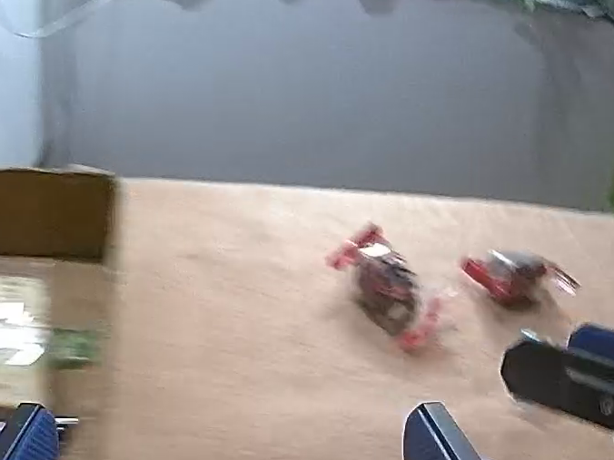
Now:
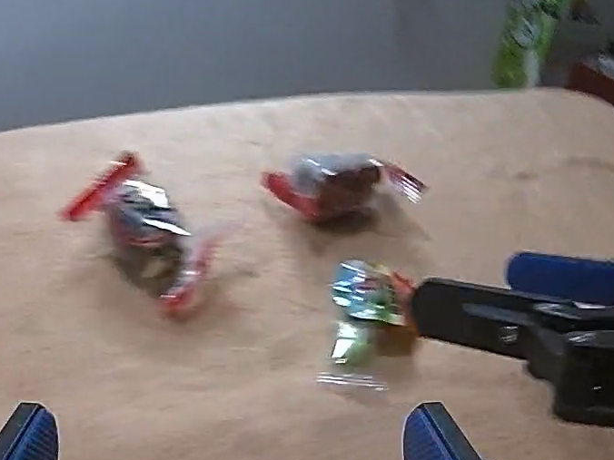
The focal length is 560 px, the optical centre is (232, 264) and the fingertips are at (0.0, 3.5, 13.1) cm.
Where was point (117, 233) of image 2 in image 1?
[367, 283]
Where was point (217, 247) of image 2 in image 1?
[440, 306]
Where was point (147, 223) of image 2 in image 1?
[396, 279]
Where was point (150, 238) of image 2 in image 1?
[397, 291]
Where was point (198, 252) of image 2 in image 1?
[427, 307]
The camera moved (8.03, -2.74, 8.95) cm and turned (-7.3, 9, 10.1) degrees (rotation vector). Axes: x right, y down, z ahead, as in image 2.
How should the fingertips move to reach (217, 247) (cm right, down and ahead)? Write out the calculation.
Same point in image 1: (440, 306)
Lens distortion: too large to triangulate
Depth ≈ 27.9 cm
Right of the camera = (x - centre x) · depth / focal length = (217 - 232) · 27.9 / 560 = -0.7 cm
Down from the camera = (y - centre y) · depth / focal length = (247 - 264) · 27.9 / 560 = -0.8 cm
From the fingertips = (right, down, depth) - fingertips = (-0.7, -0.8, 27.9) - (0.0, 3.5, 13.1) = (-0.7, -4.3, 14.8) cm
Between the fingers? no
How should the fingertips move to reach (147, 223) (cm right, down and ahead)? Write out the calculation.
Same point in image 1: (396, 279)
Lens distortion: small
Corrected for the turn = (396, 279) rotated by (7.3, -9, -10.1) degrees = (299, 188)
Shift in x = 299 - 147 = 152 px
Pixels from centre = 299 - 232 = 67 px
Depth = (focal length · move right - pixels from centre · move ahead) / shift = (560 · 8.03 - 67 · 8.95) / 152 = (4496.8 - 599.65) / 152 = 3897.15 / 152 = 25.6 cm
Right of the camera = (x - centre x) · depth / focal length = (147 - 232) · 25.6 / 560 = -3.9 cm
Down from the camera = (y - centre y) · depth / focal length = (223 - 264) · 25.6 / 560 = -1.9 cm
From the fingertips = (right, down, depth) - fingertips = (-3.9, -1.9, 25.6) - (0.0, 3.5, 13.1) = (-3.9, -5.4, 12.5) cm
Between the fingers? no
